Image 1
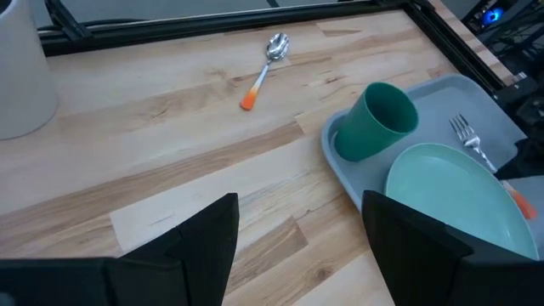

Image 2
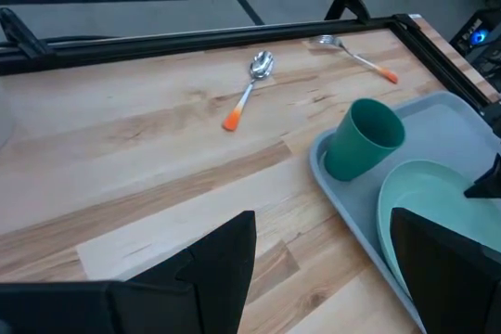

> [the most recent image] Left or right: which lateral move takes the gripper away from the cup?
left
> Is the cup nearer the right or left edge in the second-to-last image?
right
